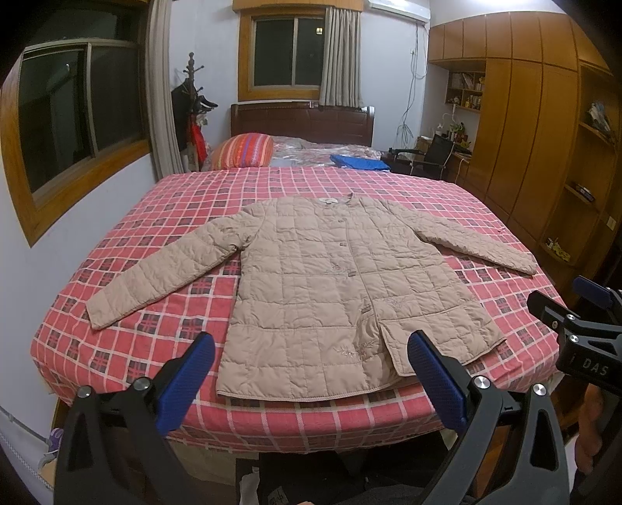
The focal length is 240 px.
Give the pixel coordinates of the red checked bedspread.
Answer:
(155, 342)

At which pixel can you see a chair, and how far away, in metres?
(427, 155), 2.349 metres

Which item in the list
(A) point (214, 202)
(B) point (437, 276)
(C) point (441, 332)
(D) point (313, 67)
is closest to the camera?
(C) point (441, 332)

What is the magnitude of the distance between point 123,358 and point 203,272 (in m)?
0.234

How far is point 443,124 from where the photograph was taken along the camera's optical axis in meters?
2.551

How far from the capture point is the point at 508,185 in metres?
1.373

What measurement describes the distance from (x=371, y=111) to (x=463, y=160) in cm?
134.5

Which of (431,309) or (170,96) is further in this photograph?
(170,96)

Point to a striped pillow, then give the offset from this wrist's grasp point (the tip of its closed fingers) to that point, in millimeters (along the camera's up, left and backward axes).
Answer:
[243,149], offset (877, 495, -1429)

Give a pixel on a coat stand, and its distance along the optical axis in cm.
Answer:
(193, 113), 190.2 cm

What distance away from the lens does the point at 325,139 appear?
274.1cm

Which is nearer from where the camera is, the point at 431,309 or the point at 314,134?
the point at 431,309

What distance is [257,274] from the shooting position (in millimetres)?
435

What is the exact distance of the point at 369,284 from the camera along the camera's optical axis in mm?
441

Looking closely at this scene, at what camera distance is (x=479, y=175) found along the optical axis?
5.659 ft

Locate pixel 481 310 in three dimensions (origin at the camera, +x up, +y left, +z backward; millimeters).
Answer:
(-91, -337, -379)

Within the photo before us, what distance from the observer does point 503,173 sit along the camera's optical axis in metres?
1.408

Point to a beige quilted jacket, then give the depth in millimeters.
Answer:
[322,280], 444 millimeters

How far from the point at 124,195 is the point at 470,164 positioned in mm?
3100

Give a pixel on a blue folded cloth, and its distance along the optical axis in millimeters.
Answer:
(359, 161), 1960 millimeters

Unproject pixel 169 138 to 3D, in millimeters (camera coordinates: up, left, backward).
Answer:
(1189, 1332, -1731)

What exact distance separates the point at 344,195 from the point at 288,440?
2.329ft

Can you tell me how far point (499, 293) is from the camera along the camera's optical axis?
43.6 cm
